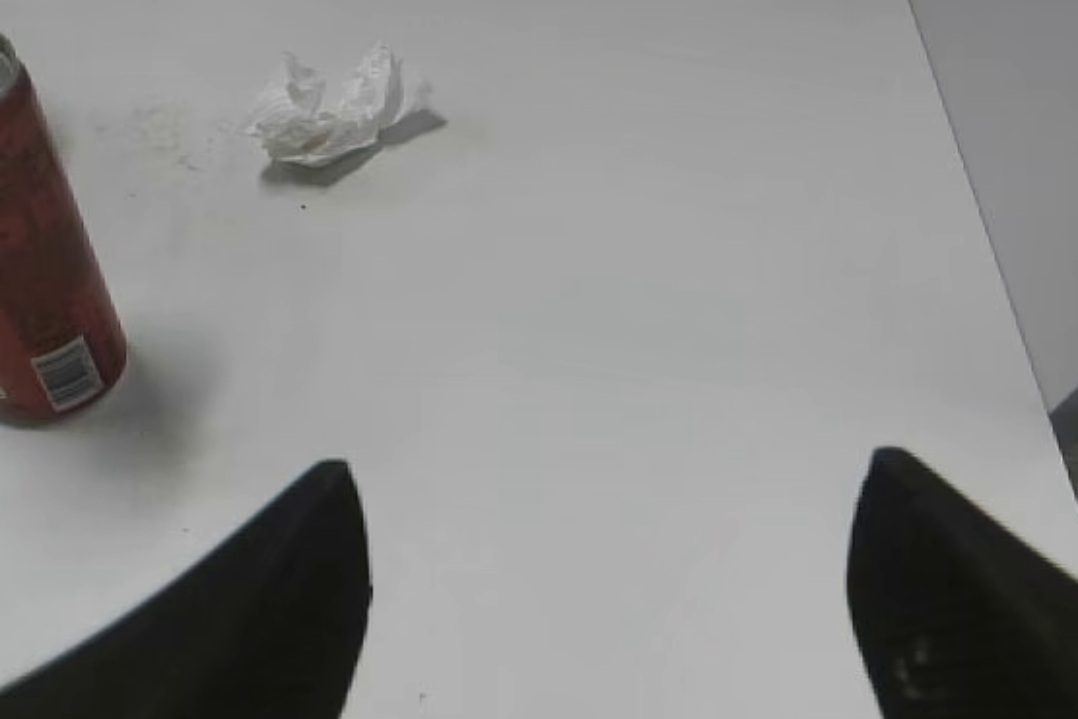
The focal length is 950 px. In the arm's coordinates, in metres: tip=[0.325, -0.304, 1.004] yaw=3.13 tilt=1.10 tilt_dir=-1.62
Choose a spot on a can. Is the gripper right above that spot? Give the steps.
Can: pixel (47, 274)
Spot straight below the gripper: below the image
Error right in the image ≈ -0.169 m
Error up in the image ≈ 0.156 m
Image right, in the arm's axes = (cos(yaw), sin(yaw)) = (cos(3.13), sin(3.13)) = (-1.000, 0.012)
Image up, in the arm's axes = (-sin(yaw), cos(yaw)) = (-0.012, -1.000)
Move = error right · image right + error up · image up = -0.169 · (-1.000, 0.012) + 0.156 · (-0.012, -1.000) = (0.167, -0.158) m
New position = tip + move = (0.325, -0.304) + (0.167, -0.158) = (0.492, -0.462) m
Distance to move = √(0.167² + (-0.158)²) = 0.230 m
Lined up (within 0.02 m)? 0.230 ≥ 0.02, so no
